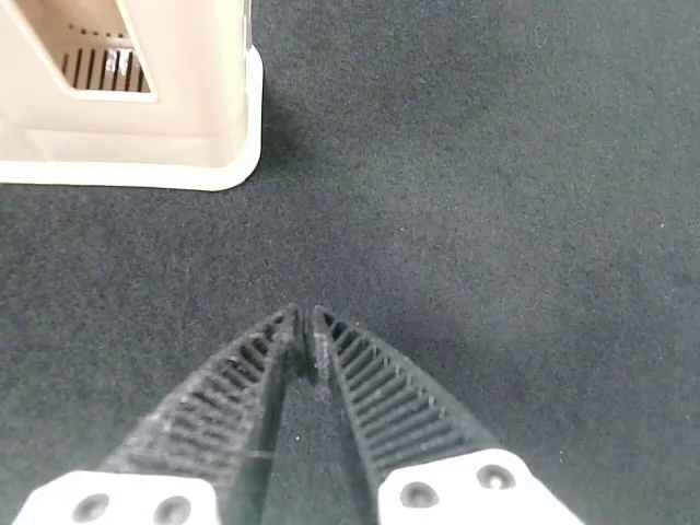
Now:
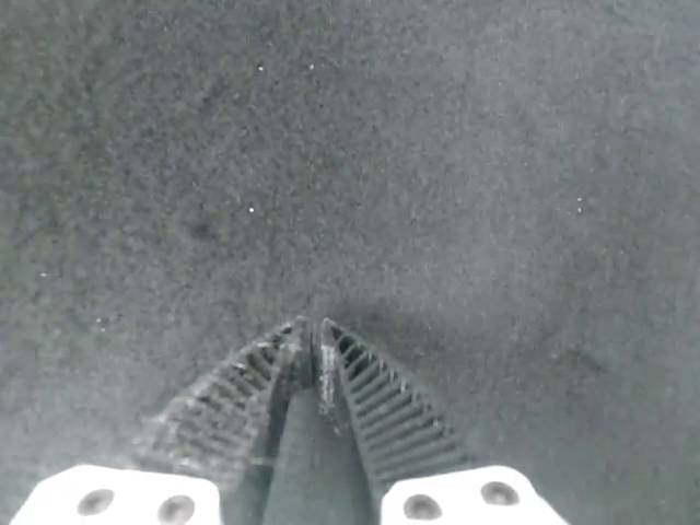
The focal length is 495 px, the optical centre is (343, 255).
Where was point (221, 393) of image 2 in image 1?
moved
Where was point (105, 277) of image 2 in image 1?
hidden
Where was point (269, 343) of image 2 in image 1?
moved
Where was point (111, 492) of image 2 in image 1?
on the gripper
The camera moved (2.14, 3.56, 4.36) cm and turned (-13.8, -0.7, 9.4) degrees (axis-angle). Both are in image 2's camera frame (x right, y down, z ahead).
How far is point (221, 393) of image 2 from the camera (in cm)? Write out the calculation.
Same point in image 1: it moved, so can't triangulate
Estimated depth ≈ 9.9 cm
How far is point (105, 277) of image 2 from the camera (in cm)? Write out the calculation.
Same point in image 1: hidden, so can't triangulate
Estimated depth ≈ 13.7 cm
